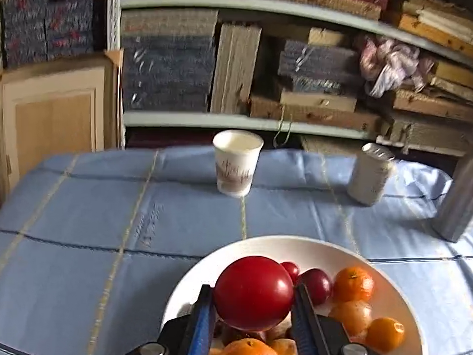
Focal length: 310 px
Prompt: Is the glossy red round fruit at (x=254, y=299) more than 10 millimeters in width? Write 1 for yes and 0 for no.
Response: 1

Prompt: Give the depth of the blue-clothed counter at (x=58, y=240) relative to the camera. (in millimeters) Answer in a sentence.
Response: The estimated depth of the blue-clothed counter at (x=58, y=240) from the camera is 351 millimeters.

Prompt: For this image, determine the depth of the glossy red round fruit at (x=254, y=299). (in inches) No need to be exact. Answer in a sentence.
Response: Along the camera's viewing axis, the glossy red round fruit at (x=254, y=299) is 4 inches out.

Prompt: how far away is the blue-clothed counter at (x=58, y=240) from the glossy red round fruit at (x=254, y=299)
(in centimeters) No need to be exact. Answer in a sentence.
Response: The distance from the glossy red round fruit at (x=254, y=299) to the blue-clothed counter at (x=58, y=240) is 35 centimeters.

